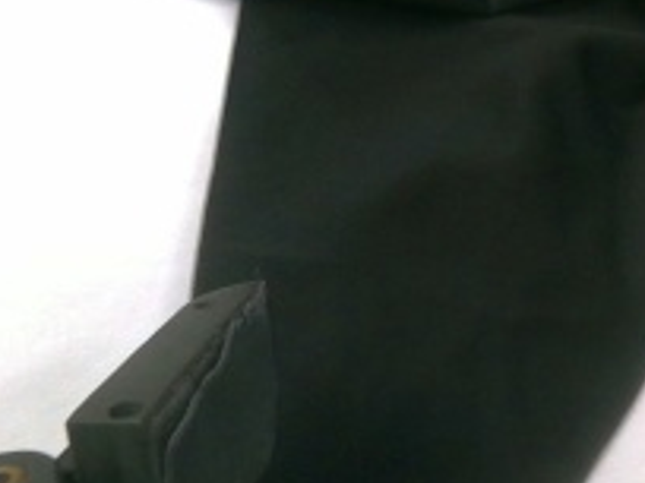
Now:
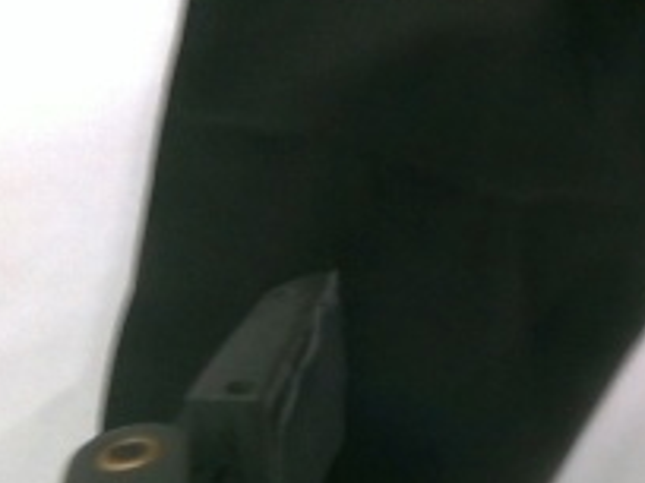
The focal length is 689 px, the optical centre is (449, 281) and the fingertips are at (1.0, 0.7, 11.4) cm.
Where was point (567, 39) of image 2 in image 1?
[549, 174]
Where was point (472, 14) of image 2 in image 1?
[470, 151]
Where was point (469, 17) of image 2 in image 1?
[467, 154]
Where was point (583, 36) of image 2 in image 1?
[563, 171]
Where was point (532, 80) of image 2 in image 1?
[520, 211]
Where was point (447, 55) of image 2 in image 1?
[448, 188]
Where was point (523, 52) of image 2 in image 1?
[512, 185]
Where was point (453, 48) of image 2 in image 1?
[453, 182]
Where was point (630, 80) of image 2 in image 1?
[602, 210]
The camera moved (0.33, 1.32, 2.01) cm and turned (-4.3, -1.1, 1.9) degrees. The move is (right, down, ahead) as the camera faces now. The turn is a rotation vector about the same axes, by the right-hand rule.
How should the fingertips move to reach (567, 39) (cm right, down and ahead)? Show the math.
In image 1: (549, 174)
Lens distortion: small
Without the rotation = (549, 174) rotated by (4.3, 1.1, -1.9) degrees = (560, 116)
Shift in y = 116 - 39 = 77 px
Pixels from centre = 116 - 281 = -165 px
Depth = (focal length * move down - pixels from centre * move ahead) / shift = (689 * 1.32 - (-165) * 2.01) / 77 = (909.48 - (-331.65)) / 77 = 1241.13 / 77 = 16.1 cm
Right of the camera = (x - centre x) * depth / focal length = (567 - 449) * 16.1 / 689 = 2.8 cm
Down from the camera = (y - centre y) * depth / focal length = (39 - 281) * 16.1 / 689 = -5.7 cm
Offset = (right, down, depth) - fingertips = (2.8, -5.7, 16.1) - (1.0, 0.7, 11.4) = (1.8, -6.4, 4.7) cm
Would closing now pinch that exact spot? no
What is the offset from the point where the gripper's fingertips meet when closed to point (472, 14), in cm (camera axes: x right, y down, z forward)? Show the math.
In image 1: (470, 151)
Lens distortion: small
Without the rotation = (470, 151) rotated by (4.3, 1.1, -1.9) degrees = (478, 96)
Shift in y = 96 - 14 = 82 px
Pixels from centre = 96 - 281 = -185 px
Depth = (focal length * move down - pixels from centre * move ahead) / shift = (689 * 1.32 - (-185) * 2.01) / 82 = (909.48 - (-371.85)) / 82 = 1281.33 / 82 = 15.6 cm
Right of the camera = (x - centre x) * depth / focal length = (472 - 449) * 15.6 / 689 = 0.5 cm
Down from the camera = (y - centre y) * depth / focal length = (14 - 281) * 15.6 / 689 = -6.0 cm
Offset = (right, down, depth) - fingertips = (0.5, -6.0, 15.6) - (1.0, 0.7, 11.4) = (-0.5, -6.7, 4.2) cm
Would closing now pinch that exact spot? no
